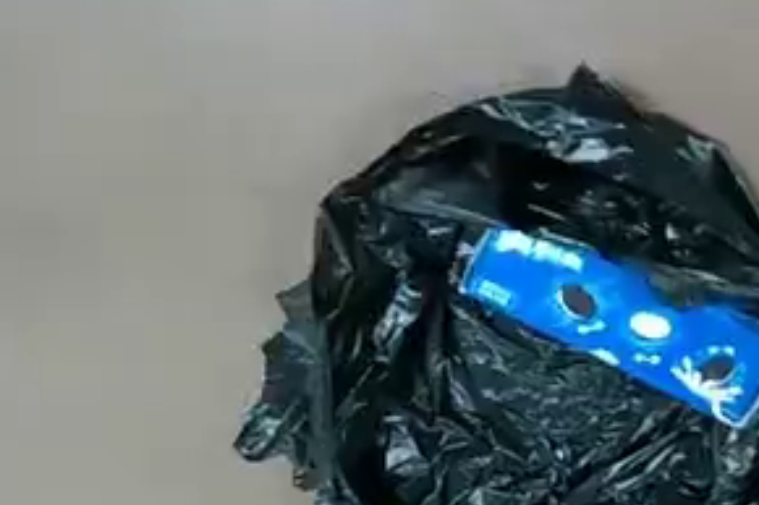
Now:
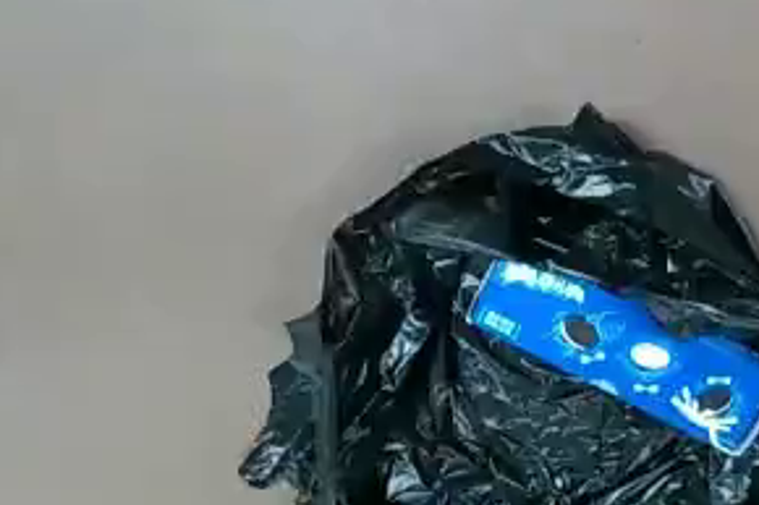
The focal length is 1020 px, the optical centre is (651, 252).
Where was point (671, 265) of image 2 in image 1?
[671, 232]
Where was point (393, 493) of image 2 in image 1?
[391, 466]
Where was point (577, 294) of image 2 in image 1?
[574, 262]
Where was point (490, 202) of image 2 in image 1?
[482, 169]
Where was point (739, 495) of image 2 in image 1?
[744, 467]
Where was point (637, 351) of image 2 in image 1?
[637, 321]
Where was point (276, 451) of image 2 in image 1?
[271, 423]
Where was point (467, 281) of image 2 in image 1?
[462, 249]
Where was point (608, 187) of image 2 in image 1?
[604, 151]
